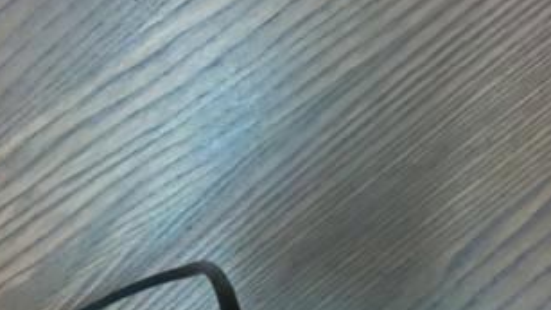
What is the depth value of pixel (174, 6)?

Approximately 262 mm.

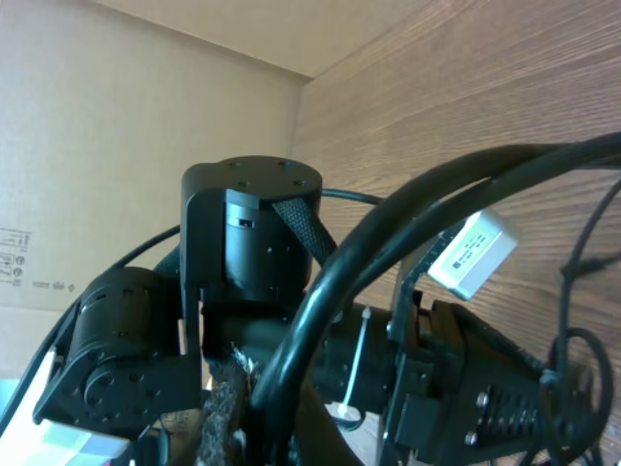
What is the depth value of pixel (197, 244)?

Approximately 192 mm.

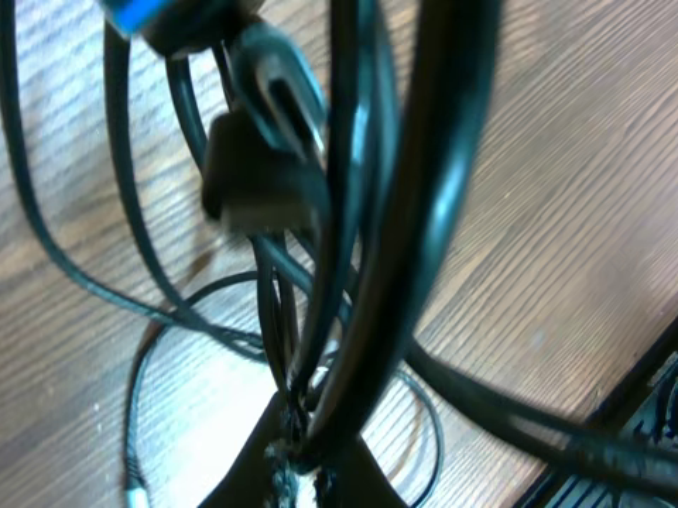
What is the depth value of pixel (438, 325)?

Approximately 315 mm.

